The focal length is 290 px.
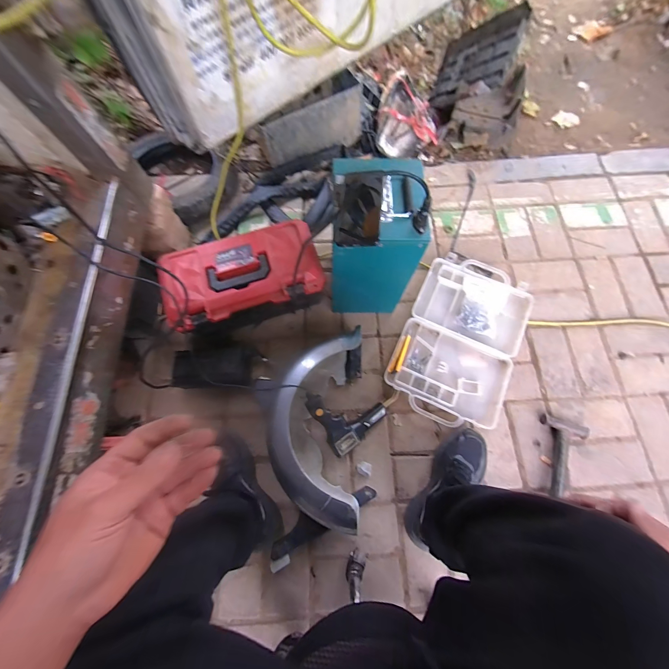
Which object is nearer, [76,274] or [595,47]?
[76,274]

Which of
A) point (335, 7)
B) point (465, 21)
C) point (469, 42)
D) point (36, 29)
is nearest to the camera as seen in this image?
point (36, 29)

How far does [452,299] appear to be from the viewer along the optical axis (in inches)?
31.65

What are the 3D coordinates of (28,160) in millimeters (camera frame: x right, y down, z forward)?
(-536, -304, 515)

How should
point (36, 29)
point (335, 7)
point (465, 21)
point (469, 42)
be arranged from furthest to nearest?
point (465, 21), point (469, 42), point (335, 7), point (36, 29)

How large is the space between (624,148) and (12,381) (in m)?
1.742

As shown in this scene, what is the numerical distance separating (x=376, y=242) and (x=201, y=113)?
0.383 meters

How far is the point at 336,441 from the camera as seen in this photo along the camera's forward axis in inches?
25.71

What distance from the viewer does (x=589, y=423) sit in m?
0.707

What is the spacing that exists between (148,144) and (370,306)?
2.953 feet

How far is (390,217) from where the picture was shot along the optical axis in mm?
513

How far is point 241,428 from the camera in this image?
74.0cm

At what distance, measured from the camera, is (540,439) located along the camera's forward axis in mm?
705

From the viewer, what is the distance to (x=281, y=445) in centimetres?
58.7

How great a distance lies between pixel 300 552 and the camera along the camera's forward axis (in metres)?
0.634

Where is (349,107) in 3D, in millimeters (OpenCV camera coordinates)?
(44, -665, 862)

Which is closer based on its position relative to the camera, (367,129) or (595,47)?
(367,129)

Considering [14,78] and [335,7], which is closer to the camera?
[14,78]

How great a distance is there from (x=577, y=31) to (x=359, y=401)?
1.693m

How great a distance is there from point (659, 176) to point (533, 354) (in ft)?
2.490

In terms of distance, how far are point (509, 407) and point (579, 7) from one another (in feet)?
5.606

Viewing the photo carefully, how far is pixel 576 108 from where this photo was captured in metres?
1.053

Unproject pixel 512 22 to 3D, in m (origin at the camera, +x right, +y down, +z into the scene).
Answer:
(0.506, -0.889, 0.837)
